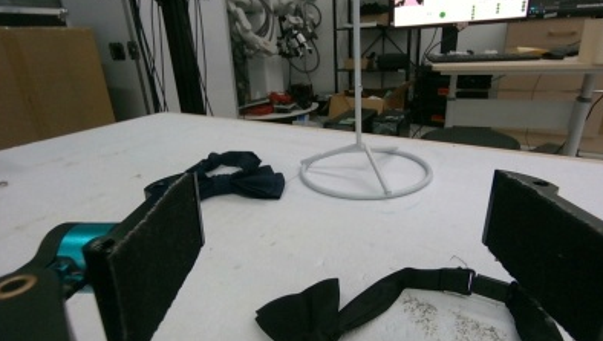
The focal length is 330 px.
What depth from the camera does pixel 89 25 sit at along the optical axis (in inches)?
82.58

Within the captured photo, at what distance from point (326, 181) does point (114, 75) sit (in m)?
2.321

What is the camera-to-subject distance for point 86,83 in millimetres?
1799

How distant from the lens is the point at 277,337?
0.160 metres

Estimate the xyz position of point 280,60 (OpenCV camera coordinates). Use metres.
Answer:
(-0.202, -1.094, 3.314)

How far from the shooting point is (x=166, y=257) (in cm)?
8.2

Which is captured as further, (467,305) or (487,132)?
(487,132)

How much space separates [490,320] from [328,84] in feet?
11.249

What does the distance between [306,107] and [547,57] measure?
200.3 centimetres

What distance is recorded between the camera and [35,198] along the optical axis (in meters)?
0.341

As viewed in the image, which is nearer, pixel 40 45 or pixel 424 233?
pixel 424 233

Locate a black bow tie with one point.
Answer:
(305, 315)

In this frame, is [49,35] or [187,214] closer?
[187,214]

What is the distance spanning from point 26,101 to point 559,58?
93.00 inches

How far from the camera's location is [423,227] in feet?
0.813

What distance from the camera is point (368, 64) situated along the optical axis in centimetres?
296.2

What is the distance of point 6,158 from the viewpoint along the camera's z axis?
18.83 inches

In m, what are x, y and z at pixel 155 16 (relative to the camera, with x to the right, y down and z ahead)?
(-0.758, -0.803, 1.739)
